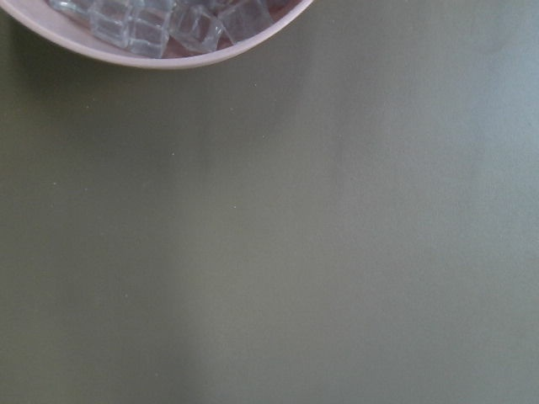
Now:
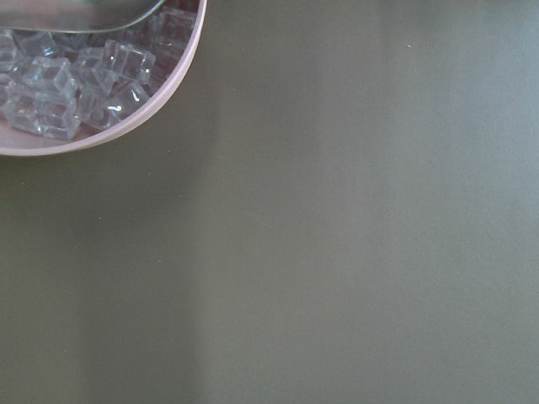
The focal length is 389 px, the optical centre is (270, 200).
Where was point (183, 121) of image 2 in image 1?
[273, 51]
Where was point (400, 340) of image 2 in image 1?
[473, 304]
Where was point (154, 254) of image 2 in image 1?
[230, 197]
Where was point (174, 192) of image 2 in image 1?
[257, 131]
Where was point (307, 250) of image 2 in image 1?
[392, 206]
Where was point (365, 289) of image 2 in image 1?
[446, 251]
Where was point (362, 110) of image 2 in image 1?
[467, 59]
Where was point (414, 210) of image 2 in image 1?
[506, 173]
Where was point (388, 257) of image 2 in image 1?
[473, 219]
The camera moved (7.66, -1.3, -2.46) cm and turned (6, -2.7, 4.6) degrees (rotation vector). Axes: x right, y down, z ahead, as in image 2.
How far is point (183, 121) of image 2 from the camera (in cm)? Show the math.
Same point in image 1: (273, 51)
Lens distortion: small
With the camera's turn undone = (273, 51) rotated by (-6, 2.7, -4.6) degrees = (281, 95)
Disparity in x = 281 - 183 = 98 px
Pixels from centre = 281 - 270 = 11 px
Depth = (focal length * move right - pixels from centre * move ahead) / disparity = (389 * 7.66 - 11 * (-2.46)) / 98 = (2979.74 - (-27.06)) / 98 = 3006.8 / 98 = 30.7 cm
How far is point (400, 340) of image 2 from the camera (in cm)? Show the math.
Same point in image 1: (473, 304)
Lens distortion: small
With the camera's turn undone = (473, 304) rotated by (-6, 2.7, -4.6) degrees = (514, 334)
Disparity in x = 514 - 400 = 114 px
Pixels from centre = 514 - 270 = 244 px
Depth = (focal length * move right - pixels from centre * move ahead) / disparity = (389 * 7.66 - 244 * (-2.46)) / 114 = (2979.74 - (-600.24)) / 114 = 3579.98 / 114 = 31.4 cm
